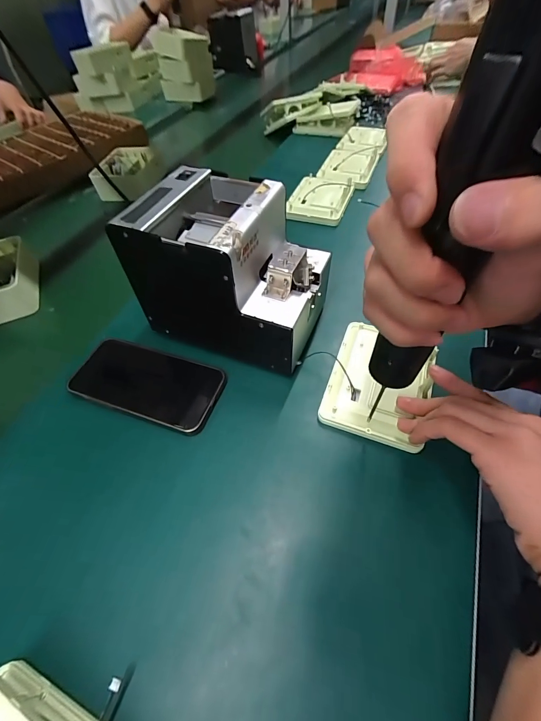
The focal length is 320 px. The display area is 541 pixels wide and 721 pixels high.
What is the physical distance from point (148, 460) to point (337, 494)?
0.580 feet

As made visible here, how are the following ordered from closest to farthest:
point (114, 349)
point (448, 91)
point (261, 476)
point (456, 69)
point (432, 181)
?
point (432, 181) < point (261, 476) < point (114, 349) < point (456, 69) < point (448, 91)

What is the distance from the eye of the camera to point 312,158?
782mm

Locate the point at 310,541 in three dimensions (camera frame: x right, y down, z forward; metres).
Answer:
(0.033, 0.148, 0.262)

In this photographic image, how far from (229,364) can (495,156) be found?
0.29 metres

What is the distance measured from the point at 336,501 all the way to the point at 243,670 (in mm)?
131

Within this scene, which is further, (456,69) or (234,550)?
(456,69)

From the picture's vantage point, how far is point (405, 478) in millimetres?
285

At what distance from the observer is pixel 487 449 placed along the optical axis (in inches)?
8.36

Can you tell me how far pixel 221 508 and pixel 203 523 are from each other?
0.02 metres

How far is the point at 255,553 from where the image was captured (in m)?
0.25

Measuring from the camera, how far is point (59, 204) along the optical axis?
25.66 inches

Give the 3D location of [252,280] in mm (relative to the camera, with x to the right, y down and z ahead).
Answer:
(-18, -83, 332)

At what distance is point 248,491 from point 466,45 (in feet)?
3.48

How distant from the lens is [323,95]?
754mm

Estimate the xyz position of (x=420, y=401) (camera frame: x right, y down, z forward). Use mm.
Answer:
(138, 37, 294)

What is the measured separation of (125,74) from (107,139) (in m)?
0.45

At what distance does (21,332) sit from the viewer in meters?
0.45

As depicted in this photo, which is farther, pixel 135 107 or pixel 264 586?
pixel 135 107

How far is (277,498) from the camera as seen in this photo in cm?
28.2

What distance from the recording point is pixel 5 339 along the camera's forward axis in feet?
1.43

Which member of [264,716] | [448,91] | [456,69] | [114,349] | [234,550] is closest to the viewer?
[264,716]

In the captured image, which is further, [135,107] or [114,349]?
[135,107]
